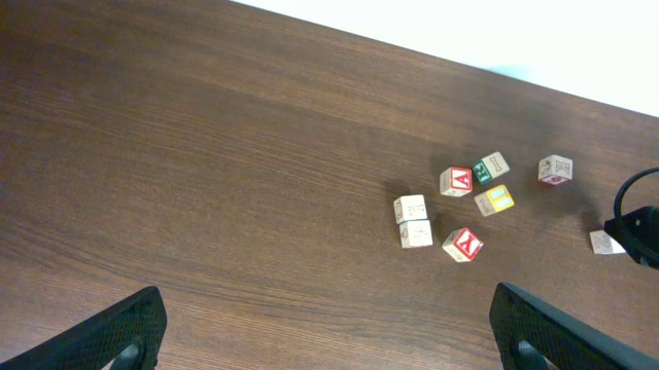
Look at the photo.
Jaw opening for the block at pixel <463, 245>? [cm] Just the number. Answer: 3.8
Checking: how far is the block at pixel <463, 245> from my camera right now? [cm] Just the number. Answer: 41.0
